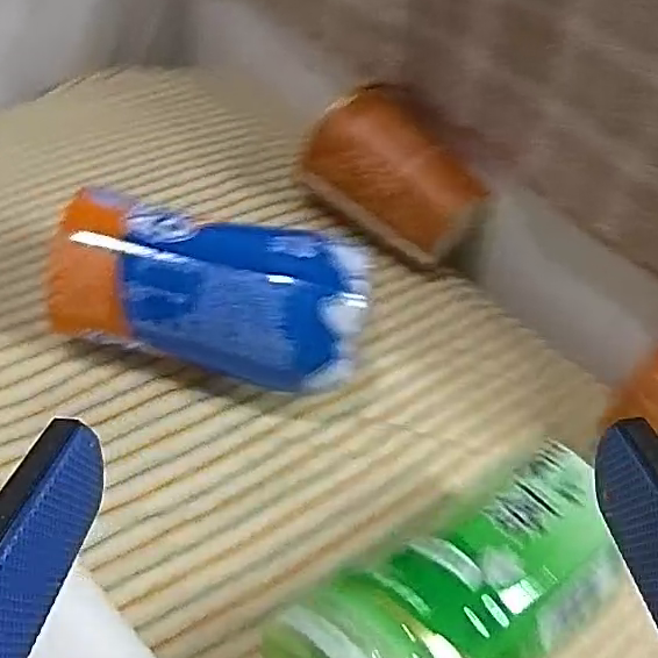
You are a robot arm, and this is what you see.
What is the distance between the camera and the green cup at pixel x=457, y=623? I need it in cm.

17.3 cm from the camera.

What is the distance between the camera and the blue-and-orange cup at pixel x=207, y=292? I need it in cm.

26.4 cm from the camera.

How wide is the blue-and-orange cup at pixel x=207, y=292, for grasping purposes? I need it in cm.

Approximately 5.8 cm.

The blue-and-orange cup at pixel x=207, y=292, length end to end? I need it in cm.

Around 12.5 cm, longest side.

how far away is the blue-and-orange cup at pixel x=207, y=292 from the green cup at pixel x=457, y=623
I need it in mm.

They're about 149 mm apart.

